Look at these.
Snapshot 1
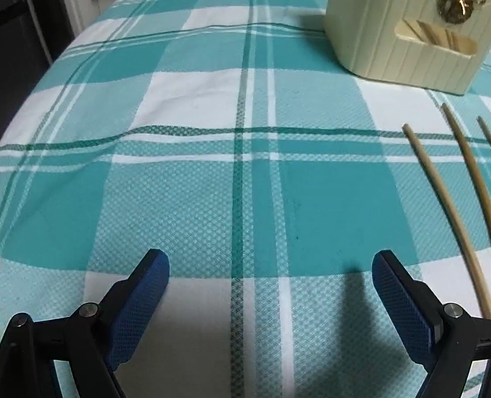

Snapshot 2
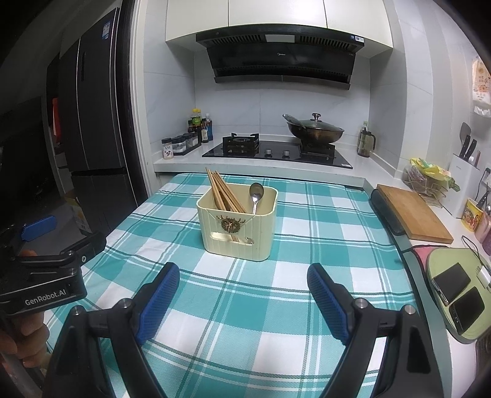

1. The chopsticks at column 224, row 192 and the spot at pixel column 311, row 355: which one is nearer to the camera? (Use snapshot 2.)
The spot at pixel column 311, row 355.
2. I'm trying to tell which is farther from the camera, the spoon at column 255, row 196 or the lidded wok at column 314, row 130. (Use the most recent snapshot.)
The lidded wok.
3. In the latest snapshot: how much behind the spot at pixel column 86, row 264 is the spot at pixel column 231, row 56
Around 46.8 cm.
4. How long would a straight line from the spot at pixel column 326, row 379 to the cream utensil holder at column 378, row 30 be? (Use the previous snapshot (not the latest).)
Around 23.4 cm.
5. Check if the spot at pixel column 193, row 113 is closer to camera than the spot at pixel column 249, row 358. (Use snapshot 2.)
Nope.
